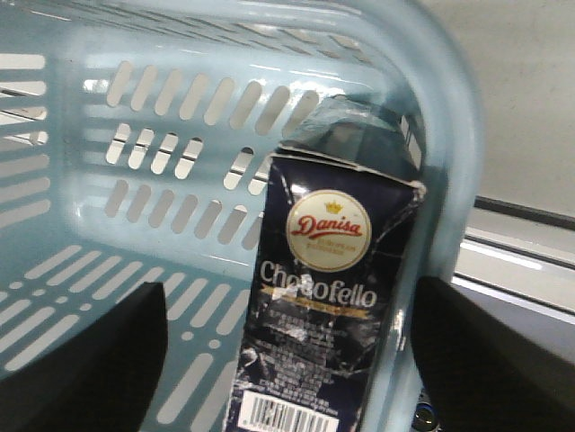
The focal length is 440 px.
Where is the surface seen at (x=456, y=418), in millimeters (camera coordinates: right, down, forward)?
(36, 46, 95)

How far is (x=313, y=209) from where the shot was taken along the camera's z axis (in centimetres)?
10.7

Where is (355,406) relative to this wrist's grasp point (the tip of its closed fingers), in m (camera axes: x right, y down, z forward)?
(0.019, 0.026, 0.004)

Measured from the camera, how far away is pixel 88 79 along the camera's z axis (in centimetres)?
30.8

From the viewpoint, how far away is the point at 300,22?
11.6 cm

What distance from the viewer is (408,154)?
14.2 centimetres

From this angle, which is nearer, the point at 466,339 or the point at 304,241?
the point at 466,339

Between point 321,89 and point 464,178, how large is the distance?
0.160 m

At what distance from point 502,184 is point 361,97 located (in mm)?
97

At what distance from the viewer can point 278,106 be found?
266 mm

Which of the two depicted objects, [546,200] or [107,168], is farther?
[107,168]

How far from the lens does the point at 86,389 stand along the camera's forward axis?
0.247 feet

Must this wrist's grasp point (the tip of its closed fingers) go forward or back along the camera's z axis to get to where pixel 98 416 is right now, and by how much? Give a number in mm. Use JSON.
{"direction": "back", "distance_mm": 40}

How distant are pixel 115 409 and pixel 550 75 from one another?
0.277 metres

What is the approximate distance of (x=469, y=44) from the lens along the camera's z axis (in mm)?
282

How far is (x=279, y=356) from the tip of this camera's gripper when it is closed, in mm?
14

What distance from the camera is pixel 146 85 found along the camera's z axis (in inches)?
11.57

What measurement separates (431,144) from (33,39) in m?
0.279

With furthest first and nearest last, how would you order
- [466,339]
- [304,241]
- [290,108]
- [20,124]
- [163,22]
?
1. [20,124]
2. [290,108]
3. [163,22]
4. [304,241]
5. [466,339]

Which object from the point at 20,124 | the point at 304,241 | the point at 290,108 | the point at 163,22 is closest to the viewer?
the point at 304,241

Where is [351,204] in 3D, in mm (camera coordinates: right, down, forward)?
(15, 0, 105)

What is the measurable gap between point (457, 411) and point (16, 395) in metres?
0.083

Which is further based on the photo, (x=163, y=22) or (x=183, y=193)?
(x=183, y=193)

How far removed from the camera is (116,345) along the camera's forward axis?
0.088m

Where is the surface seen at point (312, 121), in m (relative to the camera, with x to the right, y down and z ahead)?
(0.011, -0.035, 0.189)

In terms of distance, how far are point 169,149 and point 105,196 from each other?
0.068 meters

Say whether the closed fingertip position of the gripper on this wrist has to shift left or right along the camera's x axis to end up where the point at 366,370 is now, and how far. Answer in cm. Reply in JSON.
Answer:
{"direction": "right", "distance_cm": 2.1}
